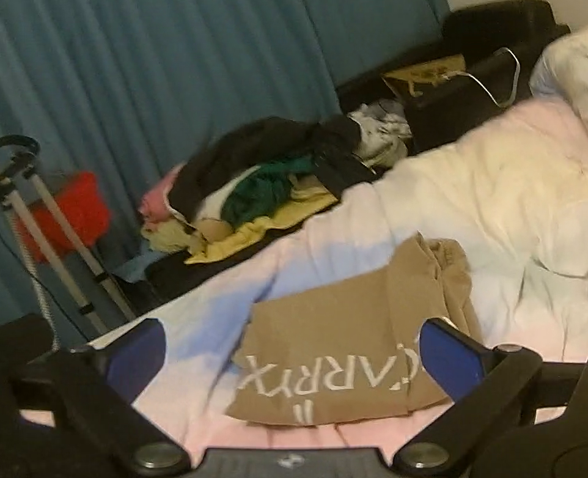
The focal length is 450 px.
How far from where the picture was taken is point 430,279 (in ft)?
1.454

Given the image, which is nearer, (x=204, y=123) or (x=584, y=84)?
(x=584, y=84)

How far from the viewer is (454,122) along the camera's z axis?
1127 mm

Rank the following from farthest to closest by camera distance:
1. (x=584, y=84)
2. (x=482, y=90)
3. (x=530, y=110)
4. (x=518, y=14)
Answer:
(x=518, y=14) → (x=482, y=90) → (x=530, y=110) → (x=584, y=84)

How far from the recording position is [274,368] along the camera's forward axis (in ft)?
1.456

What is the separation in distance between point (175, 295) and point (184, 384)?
693mm

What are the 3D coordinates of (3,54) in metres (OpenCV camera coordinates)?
(-1.037, -0.643, 1.279)

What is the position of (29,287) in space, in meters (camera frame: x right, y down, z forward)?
(-1.058, 0.204, 1.594)

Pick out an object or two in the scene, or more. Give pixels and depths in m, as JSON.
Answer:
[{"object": "bed cover", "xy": [561, 217], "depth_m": 0.479}]

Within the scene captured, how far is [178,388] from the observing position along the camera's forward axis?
1.761ft

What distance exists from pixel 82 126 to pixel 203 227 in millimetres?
647

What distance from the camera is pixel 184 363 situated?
57.1 centimetres

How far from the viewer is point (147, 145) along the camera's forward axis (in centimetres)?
158.0

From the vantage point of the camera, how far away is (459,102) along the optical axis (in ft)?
3.641

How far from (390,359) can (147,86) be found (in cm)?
143.2

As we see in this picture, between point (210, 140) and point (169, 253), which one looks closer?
point (169, 253)

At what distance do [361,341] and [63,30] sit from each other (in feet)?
5.043

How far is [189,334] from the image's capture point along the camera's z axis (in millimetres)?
616
